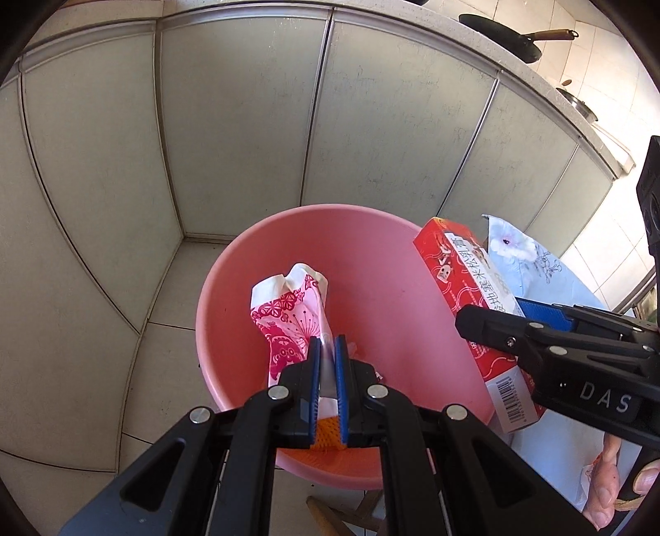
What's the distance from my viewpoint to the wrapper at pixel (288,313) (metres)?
Approximately 0.139 m
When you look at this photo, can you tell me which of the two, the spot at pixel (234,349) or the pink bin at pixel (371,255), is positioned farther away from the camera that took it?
The pink bin at pixel (371,255)
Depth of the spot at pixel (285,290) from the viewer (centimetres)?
Approximately 14.2 cm
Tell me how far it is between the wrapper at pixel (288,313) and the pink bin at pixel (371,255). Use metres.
Approximately 0.143 m
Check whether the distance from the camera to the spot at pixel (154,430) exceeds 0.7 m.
No
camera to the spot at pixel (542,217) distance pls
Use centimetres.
Approximately 65.7 cm
